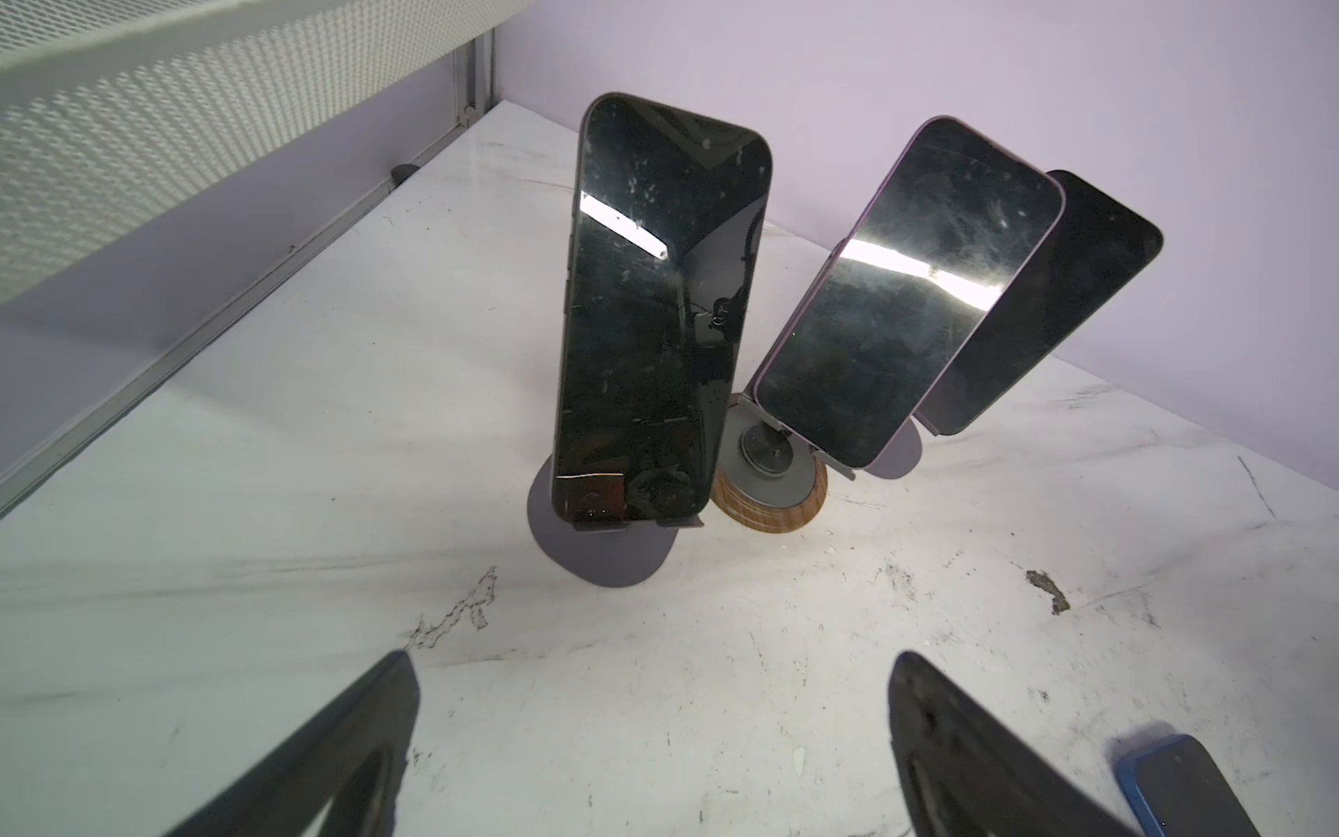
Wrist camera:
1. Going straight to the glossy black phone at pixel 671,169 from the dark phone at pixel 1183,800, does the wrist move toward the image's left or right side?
Left.
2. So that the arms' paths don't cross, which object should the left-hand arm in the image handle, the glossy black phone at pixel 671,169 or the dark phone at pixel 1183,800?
The glossy black phone.
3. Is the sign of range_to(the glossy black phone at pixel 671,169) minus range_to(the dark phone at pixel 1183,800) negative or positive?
Negative.
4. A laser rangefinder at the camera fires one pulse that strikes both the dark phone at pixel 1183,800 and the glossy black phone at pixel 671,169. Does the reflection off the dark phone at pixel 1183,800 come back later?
Yes.
